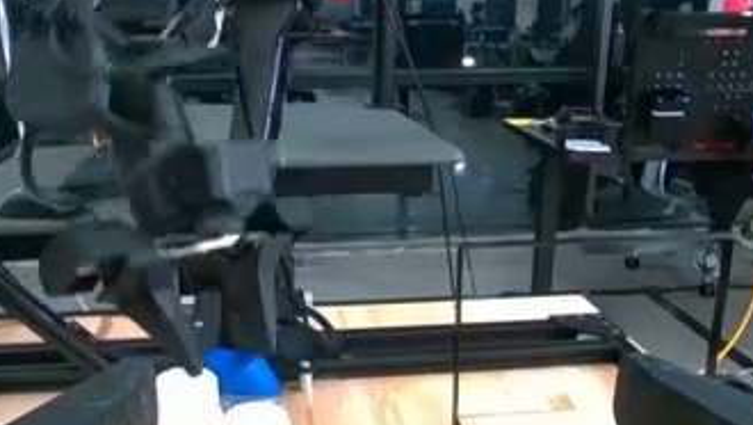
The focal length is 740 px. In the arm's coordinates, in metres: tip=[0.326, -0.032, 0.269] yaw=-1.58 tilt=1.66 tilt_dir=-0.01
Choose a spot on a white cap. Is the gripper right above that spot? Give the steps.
White cap: pixel (258, 421)
Where the gripper would land: below the image
Offset right in the image ~ -0.058 m
Offset up in the image ~ 0.364 m
Image right, in the arm's axes = (cos(yaw), sin(yaw)) = (cos(-1.58), sin(-1.58)) = (-0.009, -1.000)
Image up, in the arm's axes = (-sin(yaw), cos(yaw)) = (1.000, -0.009)
Move = offset right * image right + offset up * image up = -0.058 * (-0.009, -1.000) + 0.364 * (1.000, -0.009) = (0.365, 0.055) m
New position = tip + move = (0.326, -0.032) + (0.365, 0.055) = (0.691, 0.023) m
Distance to move = sqrt(0.365**2 + 0.055**2) = 0.369 m
Lined up (within 0.02 m)? 0.369 >= 0.02, so no
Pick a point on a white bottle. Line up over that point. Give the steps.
White bottle: pixel (188, 394)
Where the gripper would land: below the image
Offset right in the image ~ -0.105 m
Offset up in the image ~ 0.355 m
Image right, in the arm's axes = (cos(yaw), sin(yaw)) = (cos(-1.58), sin(-1.58)) = (-0.009, -1.000)
Image up, in the arm's axes = (-sin(yaw), cos(yaw)) = (1.000, -0.009)
Move = offset right * image right + offset up * image up = -0.105 * (-0.009, -1.000) + 0.355 * (1.000, -0.009) = (0.356, 0.102) m
New position = tip + move = (0.326, -0.032) + (0.356, 0.102) = (0.682, 0.070) m
Distance to move = sqrt(0.356**2 + 0.102**2) = 0.370 m
Lined up before the move (within 0.02 m)? 0.370 >= 0.02, so no
